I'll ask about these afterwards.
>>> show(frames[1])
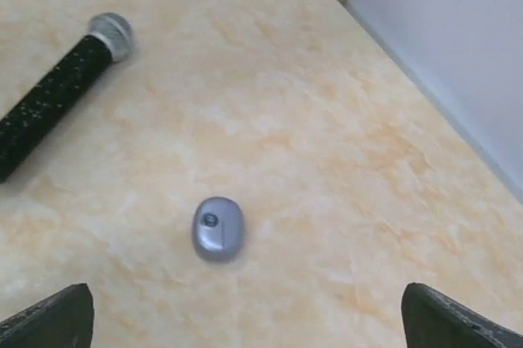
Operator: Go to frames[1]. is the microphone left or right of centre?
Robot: left
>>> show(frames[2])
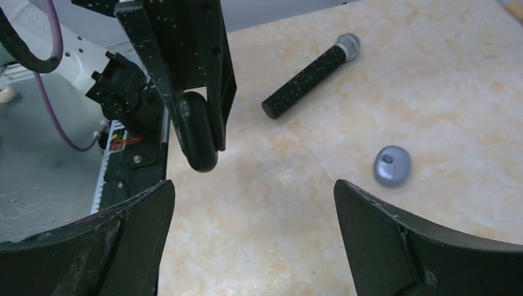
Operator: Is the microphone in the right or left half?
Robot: right
